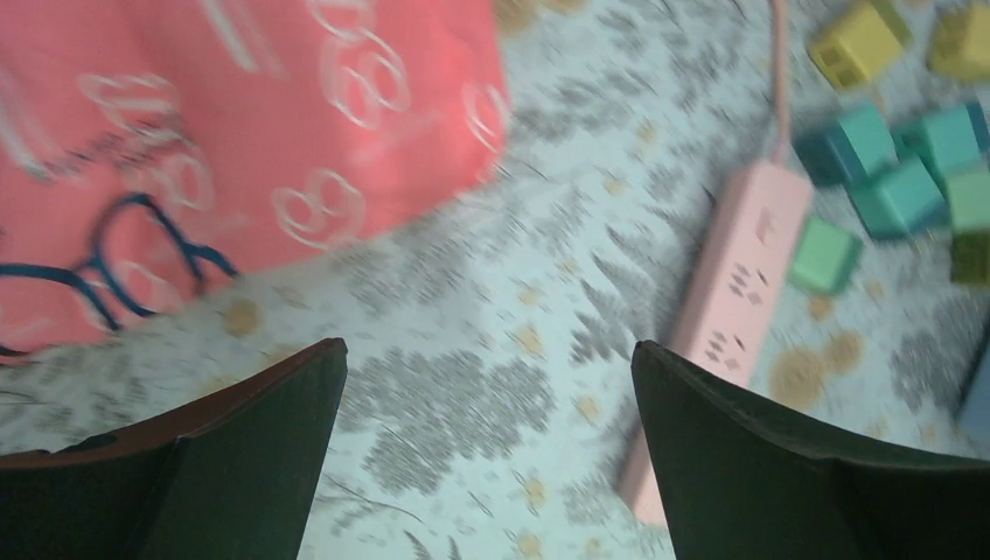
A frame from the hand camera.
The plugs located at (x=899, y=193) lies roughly 32.7 cm from the fingertips.
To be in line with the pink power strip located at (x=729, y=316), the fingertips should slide 14.0 cm right.
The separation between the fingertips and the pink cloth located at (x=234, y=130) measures 15.6 cm.
